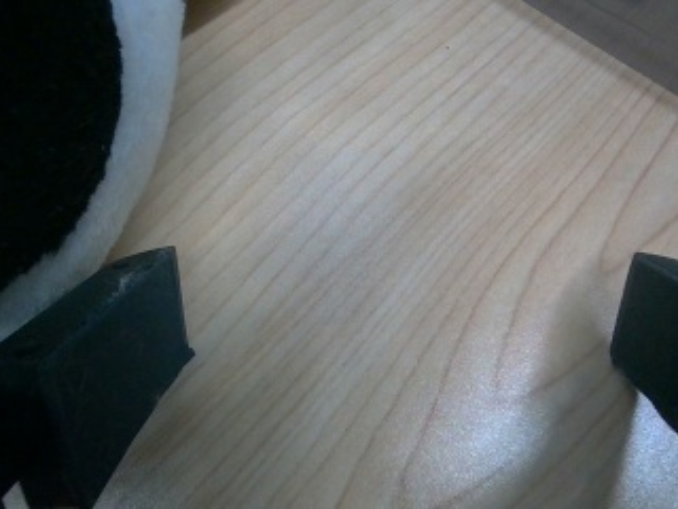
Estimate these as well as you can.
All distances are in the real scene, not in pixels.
Question: how far pixel column 545, row 391 from pixel column 229, row 431
Reply in plain English.
Answer: In the real scene, pixel column 545, row 391 and pixel column 229, row 431 are separated by 6.4 cm, point to point.

Question: Find the real distance, not the image one, between pixel column 227, row 251 and pixel column 556, row 30. Reply in plain English.
Answer: The distance separating pixel column 227, row 251 and pixel column 556, row 30 is roughly 11.7 cm.

Question: depth from camera for pixel column 395, row 480
Reply in plain English.
Answer: The estimated depth of pixel column 395, row 480 from the camera is 8.6 cm.

Question: what depth is pixel column 329, row 60 at
Reply in plain English.
Answer: From the viewpoint of this photo, pixel column 329, row 60 is 13.3 cm away.

Question: hey which is further back, pixel column 229, row 431 or pixel column 556, row 30
Reply in plain English.
Answer: Between pixel column 229, row 431 and pixel column 556, row 30, the more distant from the lens is pixel column 556, row 30.

